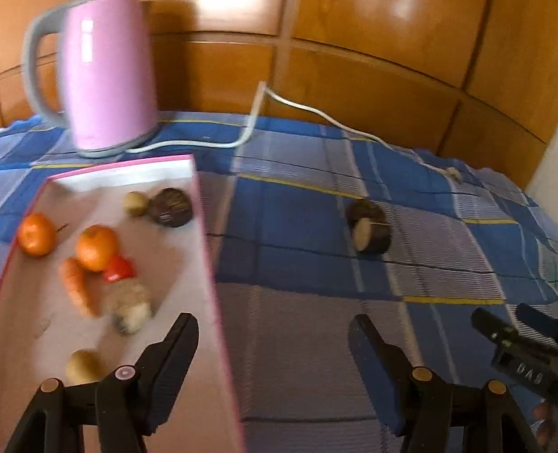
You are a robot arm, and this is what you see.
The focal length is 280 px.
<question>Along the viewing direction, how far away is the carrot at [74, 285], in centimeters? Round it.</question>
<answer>17 cm</answer>
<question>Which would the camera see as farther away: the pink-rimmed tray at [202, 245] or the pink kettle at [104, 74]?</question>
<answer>the pink kettle</answer>
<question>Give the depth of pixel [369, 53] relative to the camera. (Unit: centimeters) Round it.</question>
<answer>42 cm</answer>
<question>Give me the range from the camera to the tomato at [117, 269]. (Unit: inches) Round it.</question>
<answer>7 in</answer>
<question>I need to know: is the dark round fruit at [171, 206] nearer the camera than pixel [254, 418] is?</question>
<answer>no</answer>
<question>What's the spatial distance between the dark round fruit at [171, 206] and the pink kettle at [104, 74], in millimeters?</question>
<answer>227 mm</answer>
